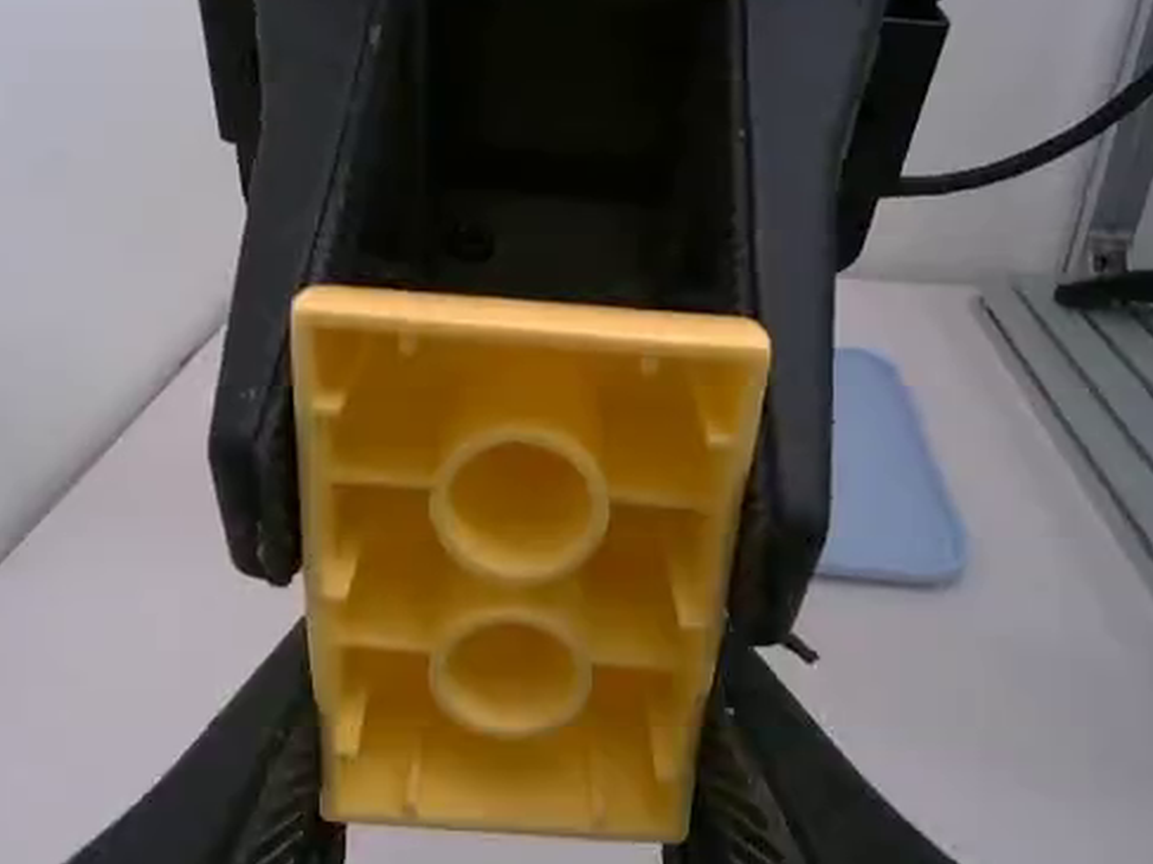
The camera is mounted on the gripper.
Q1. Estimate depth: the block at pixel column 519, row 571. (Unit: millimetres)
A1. 71 millimetres

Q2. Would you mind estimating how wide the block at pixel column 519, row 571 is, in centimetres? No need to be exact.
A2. 3 centimetres

